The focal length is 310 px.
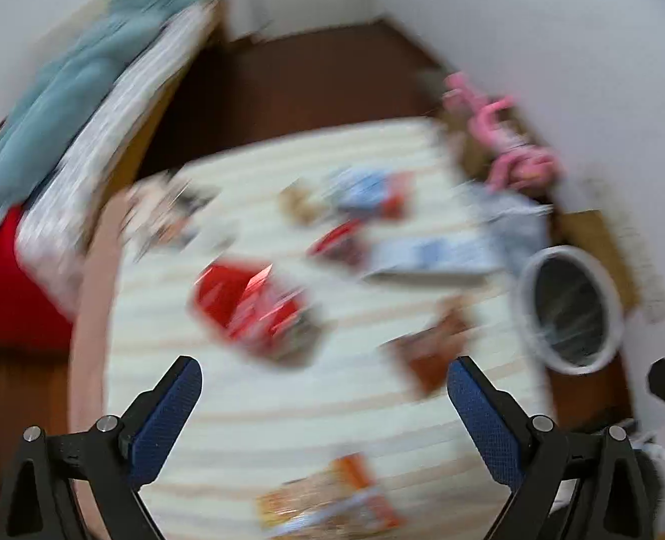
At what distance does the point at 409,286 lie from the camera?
0.313m

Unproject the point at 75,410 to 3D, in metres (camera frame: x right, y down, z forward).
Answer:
(-0.359, 0.199, 0.284)

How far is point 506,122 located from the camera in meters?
0.829

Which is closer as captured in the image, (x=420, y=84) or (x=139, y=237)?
(x=139, y=237)

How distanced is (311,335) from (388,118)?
1091mm

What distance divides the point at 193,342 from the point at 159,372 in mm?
60

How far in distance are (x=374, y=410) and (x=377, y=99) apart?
1.292 m

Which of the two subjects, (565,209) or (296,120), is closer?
(565,209)

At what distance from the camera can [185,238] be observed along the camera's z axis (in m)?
0.386

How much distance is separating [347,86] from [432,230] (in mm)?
1244

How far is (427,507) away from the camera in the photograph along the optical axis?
0.690 ft

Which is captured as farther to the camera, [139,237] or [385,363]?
[139,237]

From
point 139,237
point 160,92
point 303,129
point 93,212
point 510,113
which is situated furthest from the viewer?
point 303,129

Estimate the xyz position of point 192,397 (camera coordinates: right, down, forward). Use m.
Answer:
(-0.050, 0.046, 0.096)

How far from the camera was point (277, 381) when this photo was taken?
28.7cm

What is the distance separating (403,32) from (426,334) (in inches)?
84.08

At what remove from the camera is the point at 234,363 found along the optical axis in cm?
30.0

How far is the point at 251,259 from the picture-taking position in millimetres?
356

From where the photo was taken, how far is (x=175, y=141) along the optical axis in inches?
49.10

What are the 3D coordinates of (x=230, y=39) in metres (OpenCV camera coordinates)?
(-0.749, -1.729, 1.743)

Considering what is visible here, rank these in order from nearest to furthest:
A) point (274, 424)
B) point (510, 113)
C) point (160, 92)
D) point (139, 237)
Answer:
1. point (274, 424)
2. point (139, 237)
3. point (160, 92)
4. point (510, 113)

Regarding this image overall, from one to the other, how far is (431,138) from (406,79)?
1.148 metres

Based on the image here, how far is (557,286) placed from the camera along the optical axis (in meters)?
0.551
